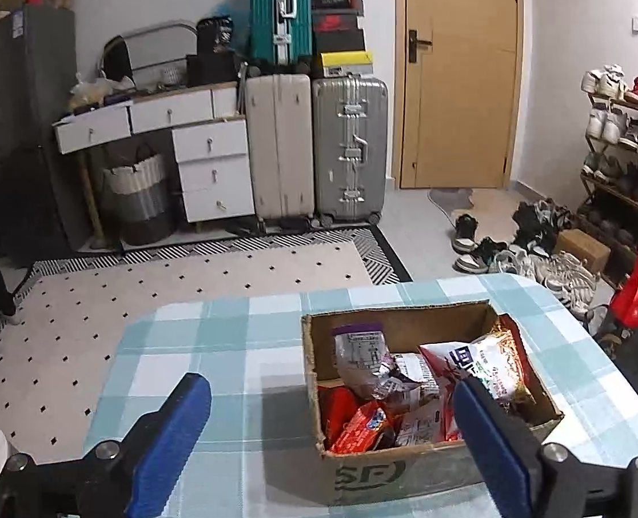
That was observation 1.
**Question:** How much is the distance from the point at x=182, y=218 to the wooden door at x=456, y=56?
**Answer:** about 2.20 m

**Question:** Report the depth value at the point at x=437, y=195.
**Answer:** about 2.55 m

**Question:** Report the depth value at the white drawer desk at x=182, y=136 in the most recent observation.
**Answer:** about 1.67 m

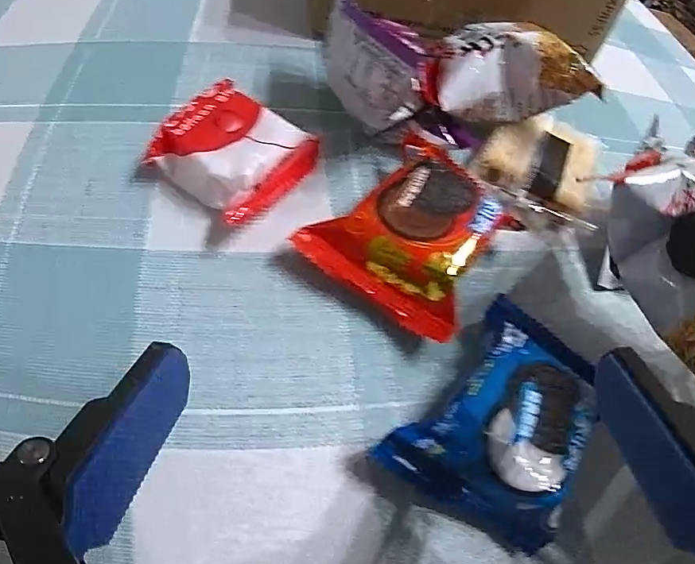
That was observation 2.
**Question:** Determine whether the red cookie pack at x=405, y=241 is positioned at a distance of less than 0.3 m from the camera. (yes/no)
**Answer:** yes

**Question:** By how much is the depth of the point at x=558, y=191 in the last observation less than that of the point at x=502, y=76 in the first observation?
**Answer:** 1.96 m

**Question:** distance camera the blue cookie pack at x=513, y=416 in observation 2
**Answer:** about 0.17 m

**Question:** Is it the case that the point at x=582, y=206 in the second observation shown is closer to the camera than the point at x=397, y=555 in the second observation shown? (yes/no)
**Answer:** no

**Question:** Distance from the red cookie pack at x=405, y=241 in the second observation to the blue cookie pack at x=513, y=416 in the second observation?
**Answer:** about 0.08 m

